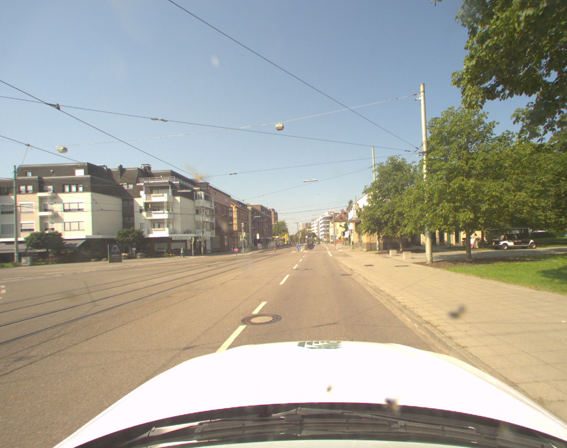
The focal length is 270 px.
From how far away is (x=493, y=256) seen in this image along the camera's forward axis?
15.9m

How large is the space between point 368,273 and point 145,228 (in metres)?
45.3

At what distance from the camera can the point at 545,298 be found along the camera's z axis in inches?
192

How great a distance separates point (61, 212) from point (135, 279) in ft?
122

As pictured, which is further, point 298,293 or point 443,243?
point 443,243

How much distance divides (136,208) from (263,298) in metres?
47.6

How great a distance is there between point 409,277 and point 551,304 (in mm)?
4949

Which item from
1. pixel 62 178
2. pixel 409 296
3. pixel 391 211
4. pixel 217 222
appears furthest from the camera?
pixel 217 222

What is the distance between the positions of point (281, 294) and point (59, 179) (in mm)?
48936

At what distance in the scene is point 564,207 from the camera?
1478cm

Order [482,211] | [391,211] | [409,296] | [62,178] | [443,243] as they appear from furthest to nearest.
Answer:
[62,178], [443,243], [391,211], [482,211], [409,296]

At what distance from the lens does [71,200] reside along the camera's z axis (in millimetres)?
43496

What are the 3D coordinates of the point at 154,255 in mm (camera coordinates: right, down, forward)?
(-21022, 5426, 47353)

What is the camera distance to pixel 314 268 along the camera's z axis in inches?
615

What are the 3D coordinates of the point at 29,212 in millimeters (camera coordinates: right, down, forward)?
(-36264, -1485, 43787)

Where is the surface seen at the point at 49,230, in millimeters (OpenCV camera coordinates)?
(-33071, 1155, 42799)

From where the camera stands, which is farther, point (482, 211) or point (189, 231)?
point (189, 231)

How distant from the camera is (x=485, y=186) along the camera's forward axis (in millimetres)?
10853

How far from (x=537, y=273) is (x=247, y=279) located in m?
10.8

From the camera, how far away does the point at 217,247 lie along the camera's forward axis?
61515 millimetres

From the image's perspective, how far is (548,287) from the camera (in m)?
5.68

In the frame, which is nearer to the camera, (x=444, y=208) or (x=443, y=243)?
(x=444, y=208)

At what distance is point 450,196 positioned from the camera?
12.0 metres
